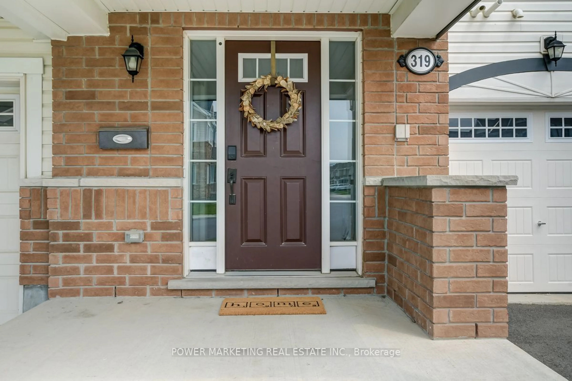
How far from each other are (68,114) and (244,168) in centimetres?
153

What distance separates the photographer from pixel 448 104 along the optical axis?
3021mm

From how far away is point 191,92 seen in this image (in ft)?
10.1

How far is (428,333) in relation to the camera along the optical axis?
2.09m

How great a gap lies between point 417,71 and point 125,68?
2495 mm

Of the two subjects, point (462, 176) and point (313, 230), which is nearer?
point (462, 176)

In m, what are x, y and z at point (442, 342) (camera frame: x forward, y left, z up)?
(2.01, -0.92, -0.89)

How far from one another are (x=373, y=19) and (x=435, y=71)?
2.29ft

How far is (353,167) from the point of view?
307cm

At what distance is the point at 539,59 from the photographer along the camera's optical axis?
347 cm

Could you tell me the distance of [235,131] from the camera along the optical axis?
302 cm

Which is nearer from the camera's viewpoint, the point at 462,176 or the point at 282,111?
the point at 462,176

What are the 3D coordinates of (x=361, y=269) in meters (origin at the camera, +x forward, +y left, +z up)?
(2.95, -0.65, -0.68)

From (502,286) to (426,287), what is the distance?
42cm

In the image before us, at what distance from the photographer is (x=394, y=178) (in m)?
2.59

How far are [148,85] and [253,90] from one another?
0.88 meters

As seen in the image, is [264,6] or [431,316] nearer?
[431,316]

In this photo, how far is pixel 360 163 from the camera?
2.97 meters

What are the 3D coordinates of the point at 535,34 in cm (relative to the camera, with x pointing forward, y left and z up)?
(348, -255, 158)

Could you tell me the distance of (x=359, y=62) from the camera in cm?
298

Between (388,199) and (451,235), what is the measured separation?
2.90 ft
